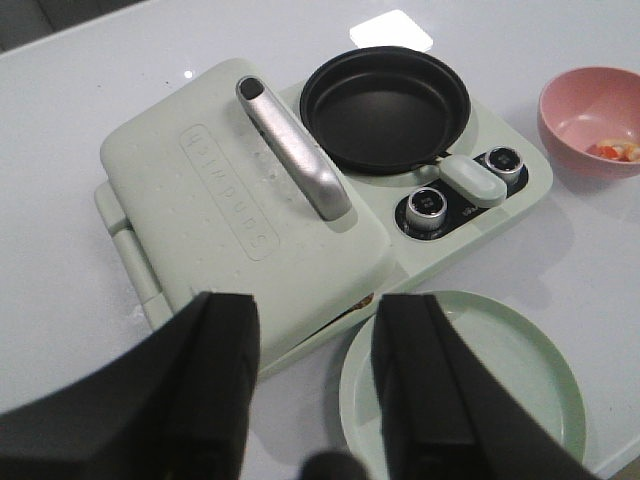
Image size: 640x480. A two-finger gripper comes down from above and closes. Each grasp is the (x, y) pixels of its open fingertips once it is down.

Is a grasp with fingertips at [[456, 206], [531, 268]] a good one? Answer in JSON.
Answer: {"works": false, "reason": "finger_hits_object"}

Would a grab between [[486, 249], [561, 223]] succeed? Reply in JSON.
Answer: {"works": false, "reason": "misses"}

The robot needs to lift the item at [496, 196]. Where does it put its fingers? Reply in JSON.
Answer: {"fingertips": [[436, 163], [503, 229]]}

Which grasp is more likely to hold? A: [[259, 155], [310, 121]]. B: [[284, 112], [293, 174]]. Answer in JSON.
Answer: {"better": "A", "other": "too_narrow"}

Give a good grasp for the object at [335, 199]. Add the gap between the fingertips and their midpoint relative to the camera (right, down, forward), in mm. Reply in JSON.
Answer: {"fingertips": [[268, 168], [320, 132]], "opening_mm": 49, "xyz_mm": [-20, -54, 380]}

